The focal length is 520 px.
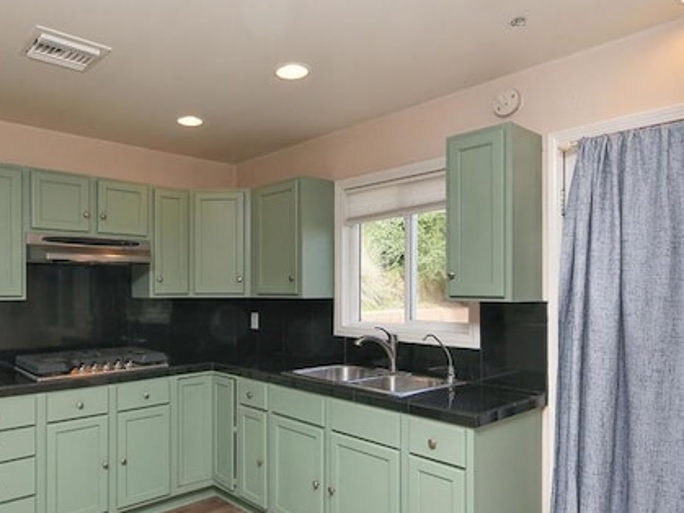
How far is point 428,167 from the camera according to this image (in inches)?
121

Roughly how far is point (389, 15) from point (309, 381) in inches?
69.8

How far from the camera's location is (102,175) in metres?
3.60

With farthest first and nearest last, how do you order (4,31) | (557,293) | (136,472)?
(136,472), (557,293), (4,31)

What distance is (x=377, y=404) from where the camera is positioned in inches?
96.2

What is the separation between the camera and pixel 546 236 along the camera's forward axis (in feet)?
8.58

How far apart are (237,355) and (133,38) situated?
240cm

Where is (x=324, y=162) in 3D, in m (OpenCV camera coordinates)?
(-0.14, -0.65, 3.73)

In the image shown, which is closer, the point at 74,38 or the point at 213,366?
the point at 74,38

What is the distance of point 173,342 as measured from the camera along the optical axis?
3877 mm

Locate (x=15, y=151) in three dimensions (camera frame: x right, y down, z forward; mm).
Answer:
(-2113, -683, 3191)

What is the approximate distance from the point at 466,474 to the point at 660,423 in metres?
0.81

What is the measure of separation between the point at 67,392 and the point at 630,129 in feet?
10.1

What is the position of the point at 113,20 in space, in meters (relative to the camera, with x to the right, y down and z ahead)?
(-0.92, -0.95, 2.06)

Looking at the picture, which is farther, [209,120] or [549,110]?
[209,120]

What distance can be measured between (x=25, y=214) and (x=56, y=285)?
0.59 m

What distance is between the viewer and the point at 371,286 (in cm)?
350

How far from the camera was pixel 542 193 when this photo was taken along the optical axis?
8.62 feet

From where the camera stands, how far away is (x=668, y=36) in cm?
235

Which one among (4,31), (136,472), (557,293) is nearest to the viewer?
(4,31)

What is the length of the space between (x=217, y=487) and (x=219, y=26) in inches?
112

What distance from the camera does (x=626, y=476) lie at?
2304mm

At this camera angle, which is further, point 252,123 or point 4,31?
point 252,123
